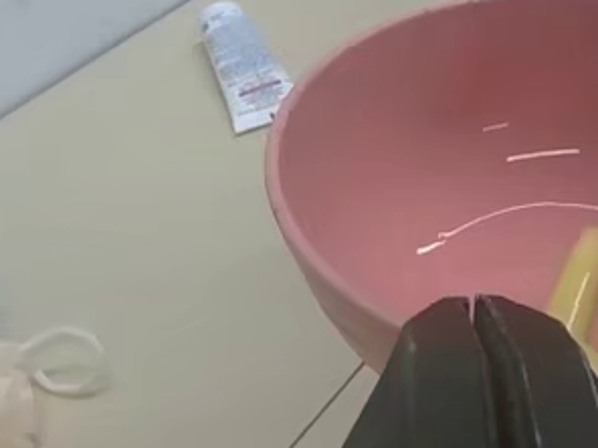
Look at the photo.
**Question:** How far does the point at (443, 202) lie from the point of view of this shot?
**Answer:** 222 mm

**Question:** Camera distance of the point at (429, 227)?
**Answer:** 218 mm

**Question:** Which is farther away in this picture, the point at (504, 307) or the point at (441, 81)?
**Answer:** The point at (441, 81)

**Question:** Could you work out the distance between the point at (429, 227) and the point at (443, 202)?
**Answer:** 9 mm

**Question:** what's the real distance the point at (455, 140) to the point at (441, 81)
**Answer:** 17 mm

